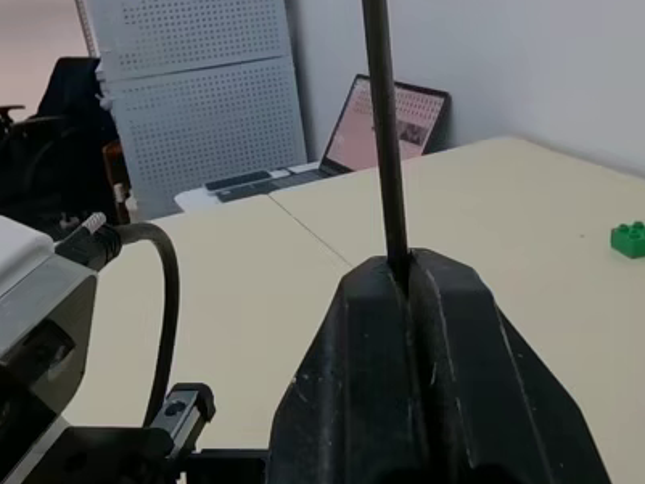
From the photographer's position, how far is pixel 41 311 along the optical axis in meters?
0.122

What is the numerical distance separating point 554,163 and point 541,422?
785mm

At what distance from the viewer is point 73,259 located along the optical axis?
0.148 meters

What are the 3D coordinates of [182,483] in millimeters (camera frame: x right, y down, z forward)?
(-37, 64, 171)

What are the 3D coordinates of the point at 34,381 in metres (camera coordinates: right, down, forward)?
(-0.057, 0.028, 0.128)

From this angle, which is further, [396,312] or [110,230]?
[110,230]

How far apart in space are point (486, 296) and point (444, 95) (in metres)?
1.021

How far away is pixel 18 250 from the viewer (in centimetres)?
12.8

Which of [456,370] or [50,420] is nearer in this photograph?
[456,370]

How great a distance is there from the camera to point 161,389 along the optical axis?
0.776ft

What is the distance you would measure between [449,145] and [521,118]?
0.202 metres

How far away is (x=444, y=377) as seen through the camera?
0.068 meters

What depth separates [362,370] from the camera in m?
0.067

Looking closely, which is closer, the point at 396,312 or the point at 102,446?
the point at 396,312

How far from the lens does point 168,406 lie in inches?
7.08

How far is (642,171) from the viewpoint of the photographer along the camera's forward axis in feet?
2.388

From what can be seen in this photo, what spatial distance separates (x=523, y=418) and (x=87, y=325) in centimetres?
11.1
